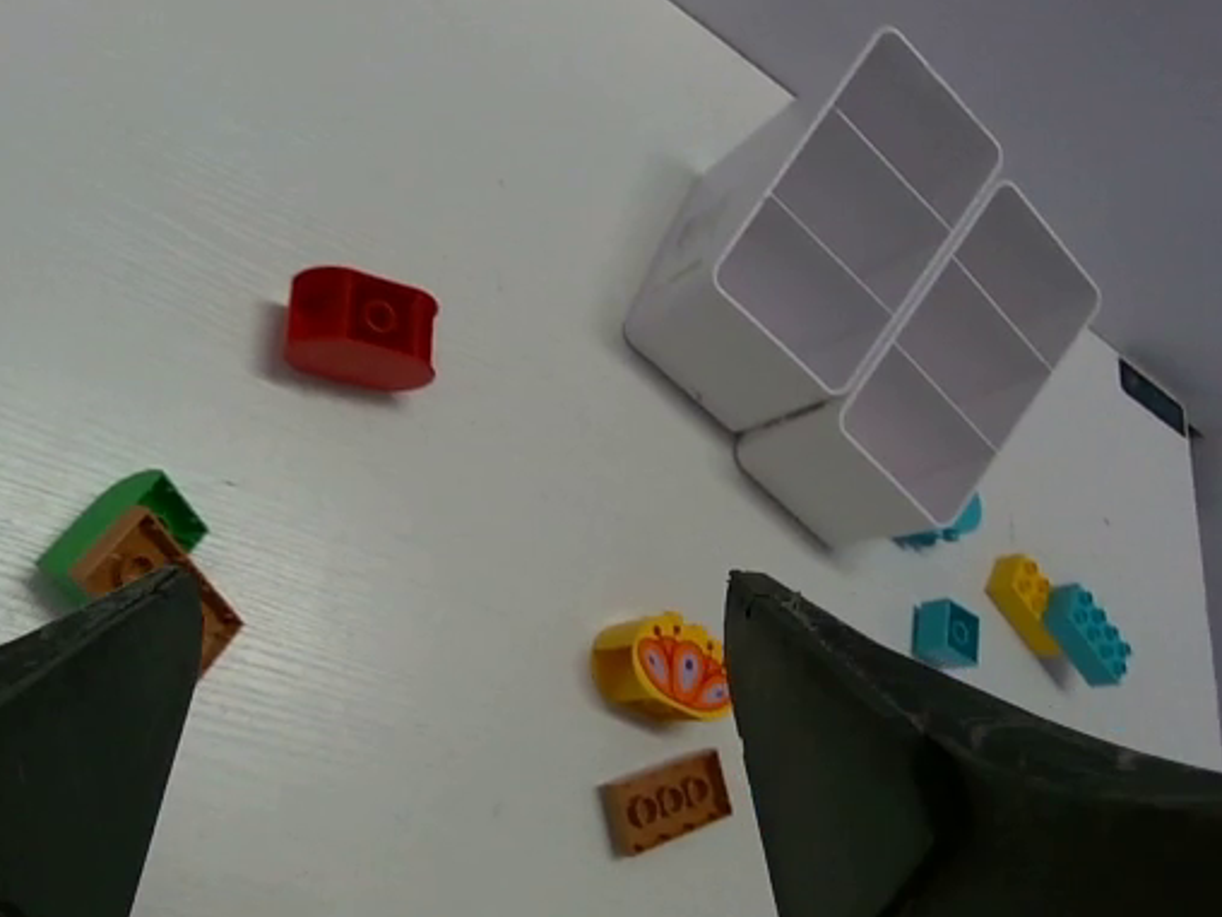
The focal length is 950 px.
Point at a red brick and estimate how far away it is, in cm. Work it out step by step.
Location: (362, 328)
Opposite edges: (285, 318), (432, 339)
Size in the image = sqrt((432 - 285)^2 + (339 - 318)^2) = 148 px
True size: about 5.9 cm
Depth = focal length * true size / size in the image = 950 * 5.9 / 148 = 37.9 cm
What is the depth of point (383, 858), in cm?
36.2
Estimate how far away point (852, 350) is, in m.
0.476
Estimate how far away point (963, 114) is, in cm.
47.1
